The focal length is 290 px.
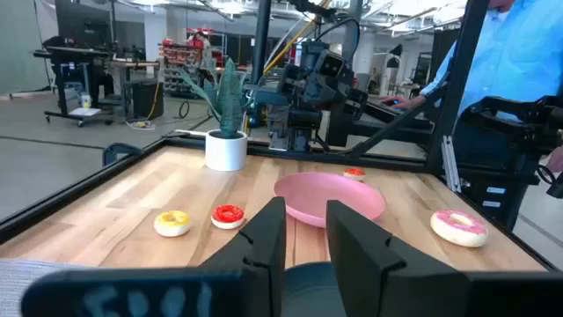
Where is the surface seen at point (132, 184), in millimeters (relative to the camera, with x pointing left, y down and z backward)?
(254, 39, -474)

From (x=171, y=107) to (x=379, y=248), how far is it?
3903mm

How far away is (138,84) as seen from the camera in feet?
10.220

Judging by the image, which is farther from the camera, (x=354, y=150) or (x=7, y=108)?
(x=7, y=108)

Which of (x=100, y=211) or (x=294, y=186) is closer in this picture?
(x=100, y=211)

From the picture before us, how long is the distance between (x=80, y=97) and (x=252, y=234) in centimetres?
407.4

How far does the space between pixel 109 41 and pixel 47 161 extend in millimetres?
2062

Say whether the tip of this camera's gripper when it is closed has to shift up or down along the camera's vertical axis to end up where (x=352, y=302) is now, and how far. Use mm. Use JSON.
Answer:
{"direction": "down", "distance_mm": 22}

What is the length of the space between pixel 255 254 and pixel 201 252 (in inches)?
11.87

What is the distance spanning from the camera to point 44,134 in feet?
8.886

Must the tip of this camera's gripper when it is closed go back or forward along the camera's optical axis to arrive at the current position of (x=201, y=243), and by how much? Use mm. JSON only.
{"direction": "forward", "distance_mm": 240}

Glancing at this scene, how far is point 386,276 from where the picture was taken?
6.2 cm

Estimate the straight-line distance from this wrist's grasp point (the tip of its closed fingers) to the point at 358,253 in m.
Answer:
0.035

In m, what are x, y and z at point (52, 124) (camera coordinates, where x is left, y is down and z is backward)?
(2.446, -0.386, -2.973)

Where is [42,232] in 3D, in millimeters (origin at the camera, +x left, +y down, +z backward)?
(295, 88, -344)

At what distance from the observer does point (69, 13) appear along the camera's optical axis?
3148 millimetres

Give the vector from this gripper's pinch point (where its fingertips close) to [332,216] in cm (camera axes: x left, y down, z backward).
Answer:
(-0.7, 0.0, 1.2)

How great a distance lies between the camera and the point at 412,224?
437 millimetres

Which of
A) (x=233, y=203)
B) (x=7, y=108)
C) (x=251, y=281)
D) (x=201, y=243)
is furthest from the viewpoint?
(x=7, y=108)

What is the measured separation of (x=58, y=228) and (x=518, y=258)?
60.5cm

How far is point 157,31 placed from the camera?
387.2cm

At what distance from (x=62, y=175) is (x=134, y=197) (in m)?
2.107

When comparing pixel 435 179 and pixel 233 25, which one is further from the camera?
pixel 233 25

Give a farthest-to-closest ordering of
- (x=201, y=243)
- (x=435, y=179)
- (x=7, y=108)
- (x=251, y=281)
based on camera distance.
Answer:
(x=7, y=108)
(x=435, y=179)
(x=201, y=243)
(x=251, y=281)

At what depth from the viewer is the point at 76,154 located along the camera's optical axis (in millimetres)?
2374

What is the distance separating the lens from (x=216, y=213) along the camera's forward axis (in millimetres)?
381

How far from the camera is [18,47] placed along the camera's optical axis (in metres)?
3.602
